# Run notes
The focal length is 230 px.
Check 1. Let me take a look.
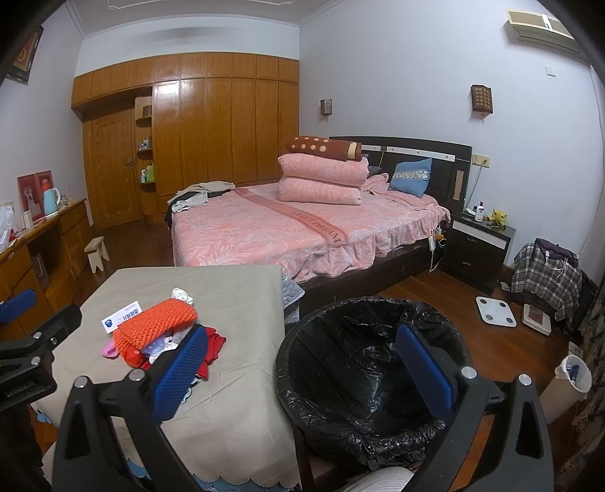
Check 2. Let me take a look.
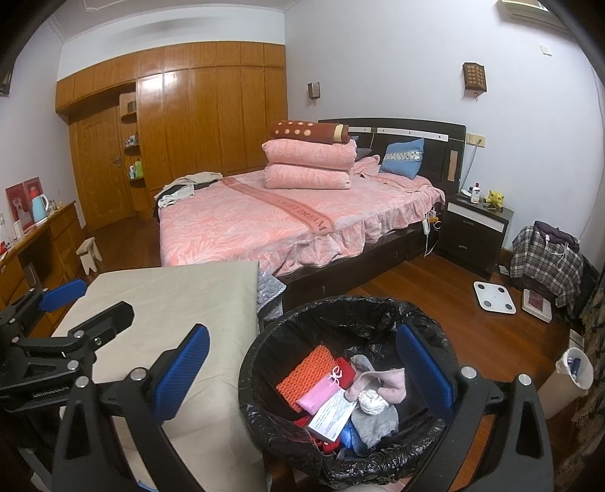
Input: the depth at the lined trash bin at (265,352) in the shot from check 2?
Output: roughly 36.2 cm
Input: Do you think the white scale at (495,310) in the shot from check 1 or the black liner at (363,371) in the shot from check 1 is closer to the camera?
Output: the black liner
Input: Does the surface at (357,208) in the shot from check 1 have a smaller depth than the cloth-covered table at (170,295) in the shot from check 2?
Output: no
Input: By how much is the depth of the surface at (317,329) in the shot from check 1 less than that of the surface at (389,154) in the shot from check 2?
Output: 138.9 cm
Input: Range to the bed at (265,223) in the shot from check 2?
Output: roughly 101.5 cm
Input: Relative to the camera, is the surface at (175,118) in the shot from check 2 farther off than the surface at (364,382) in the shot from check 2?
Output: yes
